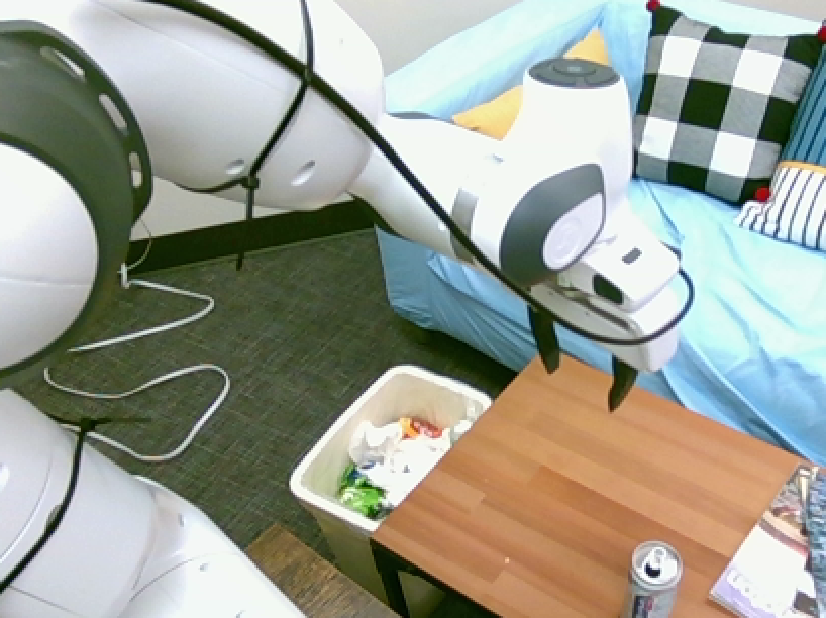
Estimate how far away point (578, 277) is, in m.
0.678
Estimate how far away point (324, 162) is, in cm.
36.7
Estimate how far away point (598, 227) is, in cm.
60.1
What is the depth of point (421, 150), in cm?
59.2
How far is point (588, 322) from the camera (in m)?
0.744
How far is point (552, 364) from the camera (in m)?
0.857
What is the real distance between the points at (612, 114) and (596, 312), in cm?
19.1
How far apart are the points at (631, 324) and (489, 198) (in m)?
0.200
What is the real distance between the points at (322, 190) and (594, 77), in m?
0.272
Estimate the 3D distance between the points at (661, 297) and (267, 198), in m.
0.384
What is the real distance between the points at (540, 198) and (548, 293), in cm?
21.9
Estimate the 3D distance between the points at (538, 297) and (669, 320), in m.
0.148
